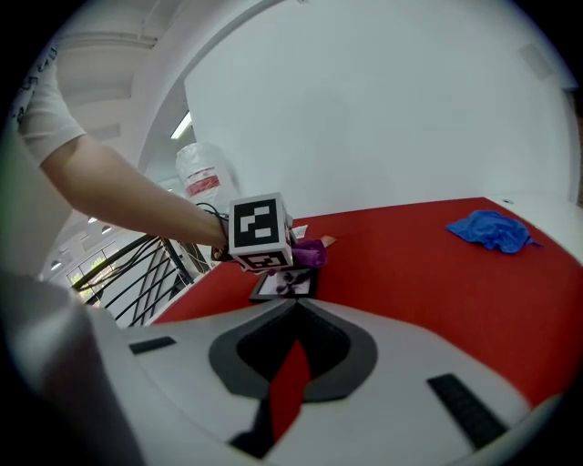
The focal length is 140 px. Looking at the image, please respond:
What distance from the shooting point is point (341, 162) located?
559 millimetres

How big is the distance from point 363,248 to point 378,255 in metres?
0.048

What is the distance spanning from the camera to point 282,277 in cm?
33.9

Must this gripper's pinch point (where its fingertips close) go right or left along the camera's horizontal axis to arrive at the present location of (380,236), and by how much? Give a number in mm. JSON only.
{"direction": "right", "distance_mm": 275}

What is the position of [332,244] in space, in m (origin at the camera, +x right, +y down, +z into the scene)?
(0.123, 0.041, 0.431)

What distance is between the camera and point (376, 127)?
43.6 centimetres

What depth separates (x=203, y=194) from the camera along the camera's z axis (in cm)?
59.8

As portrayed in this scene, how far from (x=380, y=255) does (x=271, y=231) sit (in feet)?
0.993

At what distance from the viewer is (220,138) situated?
2.350 feet

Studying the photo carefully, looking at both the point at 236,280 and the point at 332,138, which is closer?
the point at 236,280

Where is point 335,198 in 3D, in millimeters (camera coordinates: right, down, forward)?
(203, -159, 642)

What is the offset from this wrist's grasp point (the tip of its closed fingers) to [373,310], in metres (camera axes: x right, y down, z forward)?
(0.144, 0.083, 0.091)

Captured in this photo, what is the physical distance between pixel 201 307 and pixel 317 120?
814 mm

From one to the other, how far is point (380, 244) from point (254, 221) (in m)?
0.355

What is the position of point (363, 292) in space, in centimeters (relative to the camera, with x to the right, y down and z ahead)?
(13.7, 11.9, 23.9)

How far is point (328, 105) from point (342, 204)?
0.460 metres

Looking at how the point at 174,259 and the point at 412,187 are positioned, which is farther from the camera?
the point at 174,259

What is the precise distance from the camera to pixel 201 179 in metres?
0.575

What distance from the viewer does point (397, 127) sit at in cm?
40.0

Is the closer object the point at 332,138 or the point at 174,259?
the point at 332,138

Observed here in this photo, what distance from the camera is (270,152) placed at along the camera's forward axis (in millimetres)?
656

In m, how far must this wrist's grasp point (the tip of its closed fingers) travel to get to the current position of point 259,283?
0.262

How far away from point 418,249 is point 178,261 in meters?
2.525

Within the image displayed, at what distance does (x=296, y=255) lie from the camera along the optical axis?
11.39 inches

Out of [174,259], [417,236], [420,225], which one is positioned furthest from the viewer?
[174,259]

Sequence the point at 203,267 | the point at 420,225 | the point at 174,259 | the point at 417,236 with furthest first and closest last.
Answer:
the point at 203,267, the point at 174,259, the point at 420,225, the point at 417,236

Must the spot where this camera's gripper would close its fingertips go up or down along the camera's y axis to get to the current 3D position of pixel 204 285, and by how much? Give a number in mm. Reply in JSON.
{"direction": "down", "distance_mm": 132}
